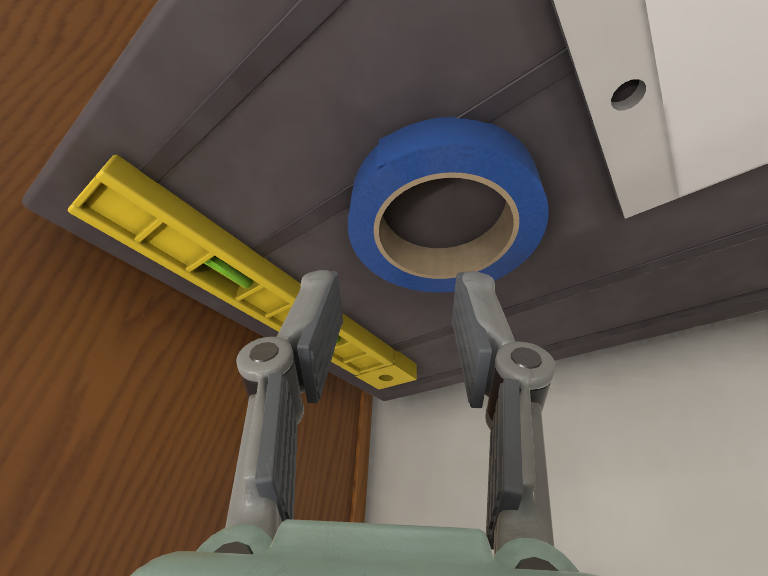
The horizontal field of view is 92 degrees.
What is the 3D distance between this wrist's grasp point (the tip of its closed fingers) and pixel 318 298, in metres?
0.03

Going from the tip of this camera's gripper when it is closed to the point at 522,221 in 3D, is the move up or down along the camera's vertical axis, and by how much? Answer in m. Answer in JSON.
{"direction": "up", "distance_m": 0.048}

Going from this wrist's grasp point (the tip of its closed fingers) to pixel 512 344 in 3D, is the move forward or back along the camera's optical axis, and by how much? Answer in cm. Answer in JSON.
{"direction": "back", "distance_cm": 3.3}

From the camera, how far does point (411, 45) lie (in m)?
0.16

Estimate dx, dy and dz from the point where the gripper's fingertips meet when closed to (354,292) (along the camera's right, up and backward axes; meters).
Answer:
(-0.029, 0.007, -0.170)

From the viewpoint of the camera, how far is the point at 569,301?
30.2cm

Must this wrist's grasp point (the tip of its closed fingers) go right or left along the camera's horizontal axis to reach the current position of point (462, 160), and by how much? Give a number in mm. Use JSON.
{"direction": "right", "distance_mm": 33}

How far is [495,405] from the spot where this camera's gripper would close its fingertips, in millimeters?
47

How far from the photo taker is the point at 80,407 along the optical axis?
27.1 centimetres

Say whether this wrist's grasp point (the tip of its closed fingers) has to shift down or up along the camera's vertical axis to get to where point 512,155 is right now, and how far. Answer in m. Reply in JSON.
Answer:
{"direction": "up", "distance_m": 0.074}

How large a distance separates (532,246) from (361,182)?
0.351 ft

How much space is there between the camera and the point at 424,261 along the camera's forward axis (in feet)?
0.83

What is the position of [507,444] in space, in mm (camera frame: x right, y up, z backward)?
(26, -33, -78)

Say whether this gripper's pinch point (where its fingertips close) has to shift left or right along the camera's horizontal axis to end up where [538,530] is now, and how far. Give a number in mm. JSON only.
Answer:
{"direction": "right", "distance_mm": 25}

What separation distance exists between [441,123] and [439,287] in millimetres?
108

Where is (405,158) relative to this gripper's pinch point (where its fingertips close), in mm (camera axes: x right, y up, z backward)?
(6, 73, -42)

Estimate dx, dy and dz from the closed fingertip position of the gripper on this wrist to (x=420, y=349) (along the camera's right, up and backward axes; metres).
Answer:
(0.032, -0.051, -0.240)

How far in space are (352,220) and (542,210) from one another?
0.338 feet

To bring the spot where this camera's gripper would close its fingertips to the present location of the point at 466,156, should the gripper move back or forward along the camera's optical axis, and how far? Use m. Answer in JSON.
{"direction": "forward", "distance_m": 0.040}

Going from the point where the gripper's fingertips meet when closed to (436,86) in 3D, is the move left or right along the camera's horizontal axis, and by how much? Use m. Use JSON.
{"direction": "right", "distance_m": 0.020}
